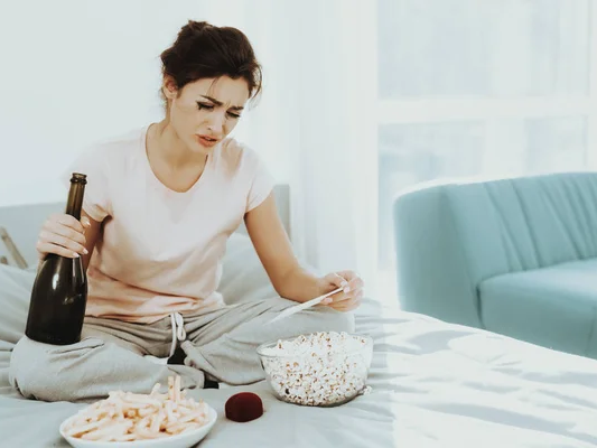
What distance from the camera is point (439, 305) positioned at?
8.84 ft

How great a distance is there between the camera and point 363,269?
3.20m

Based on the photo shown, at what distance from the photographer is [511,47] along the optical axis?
393 centimetres

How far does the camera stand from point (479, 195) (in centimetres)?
278

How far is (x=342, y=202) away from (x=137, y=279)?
144cm

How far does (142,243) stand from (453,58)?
7.88ft

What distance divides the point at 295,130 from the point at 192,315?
1404mm

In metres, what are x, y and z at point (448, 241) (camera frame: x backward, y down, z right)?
(-2.68, 0.06, 0.48)

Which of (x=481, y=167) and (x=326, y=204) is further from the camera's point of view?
(x=481, y=167)

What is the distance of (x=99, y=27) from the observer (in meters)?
2.64

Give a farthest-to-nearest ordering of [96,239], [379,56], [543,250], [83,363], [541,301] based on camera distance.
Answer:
[379,56]
[543,250]
[541,301]
[96,239]
[83,363]

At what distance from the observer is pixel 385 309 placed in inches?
80.4

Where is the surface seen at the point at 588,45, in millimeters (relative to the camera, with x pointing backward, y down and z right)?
(-4235, -910, 1477)

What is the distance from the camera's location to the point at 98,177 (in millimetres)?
1732

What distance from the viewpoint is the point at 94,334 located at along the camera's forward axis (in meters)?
1.67

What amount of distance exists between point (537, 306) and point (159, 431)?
5.04ft

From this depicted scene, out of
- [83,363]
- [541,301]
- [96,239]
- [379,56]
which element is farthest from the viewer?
[379,56]

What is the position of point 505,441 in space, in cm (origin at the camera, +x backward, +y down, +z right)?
(-120, 31, 30)

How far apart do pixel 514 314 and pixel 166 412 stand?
5.03ft

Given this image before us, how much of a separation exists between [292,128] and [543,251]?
1003mm

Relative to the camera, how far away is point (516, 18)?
3.93 meters

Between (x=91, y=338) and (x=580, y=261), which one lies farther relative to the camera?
(x=580, y=261)

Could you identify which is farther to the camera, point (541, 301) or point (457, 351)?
point (541, 301)
